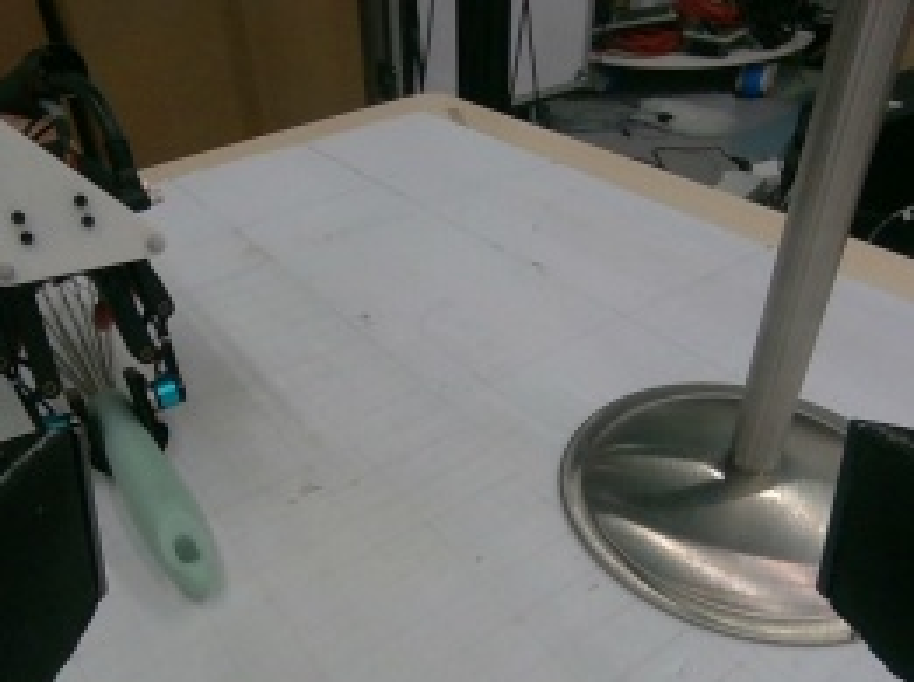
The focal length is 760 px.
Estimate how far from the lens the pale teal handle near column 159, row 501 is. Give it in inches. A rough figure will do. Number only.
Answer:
12
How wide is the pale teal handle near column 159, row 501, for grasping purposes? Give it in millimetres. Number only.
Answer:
25
